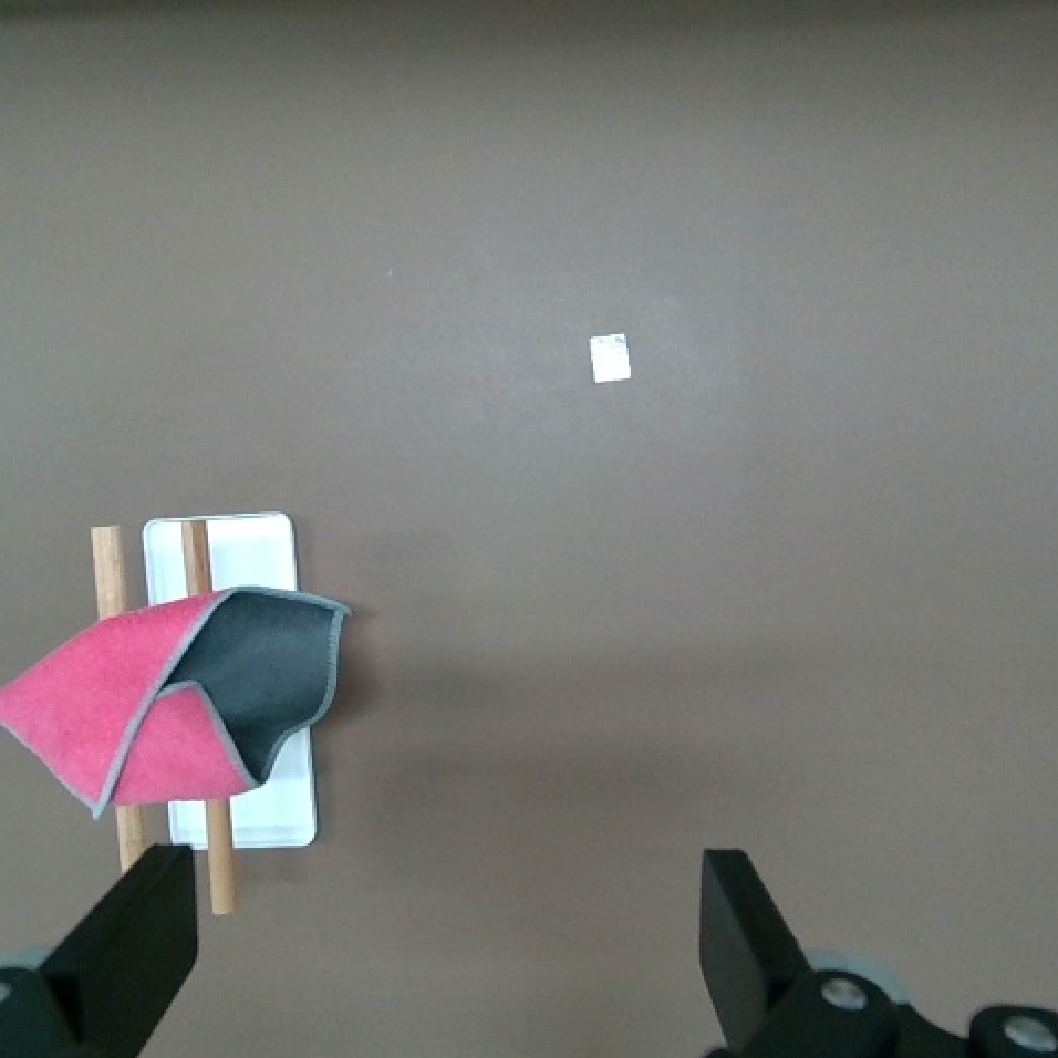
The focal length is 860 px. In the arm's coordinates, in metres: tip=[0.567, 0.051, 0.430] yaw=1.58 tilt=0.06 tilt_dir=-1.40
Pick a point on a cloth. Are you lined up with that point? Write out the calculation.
Cloth: pixel (169, 698)
Where the gripper would land: (530, 568)
Error right in the image ≈ -0.197 m
Error up in the image ≈ -0.053 m
Image right, in the arm's axes = (cos(yaw), sin(yaw)) = (cos(1.58), sin(1.58)) = (-0.009, 1.000)
Image up, in the arm's axes = (-sin(yaw), cos(yaw)) = (-1.000, -0.009)
Move = error right × image right + error up × image up = -0.197 × (-0.009, 1.000) + (-0.053) × (-1.000, -0.009) = (0.055, -0.197) m
Goal = tip + move = (0.567, 0.051) + (0.055, -0.197) = (0.622, -0.146) m
Distance to move = √(0.055² + (-0.197)²) = 0.205 m
Lined up (within 0.02 m)? 0.205 ≥ 0.02, so no
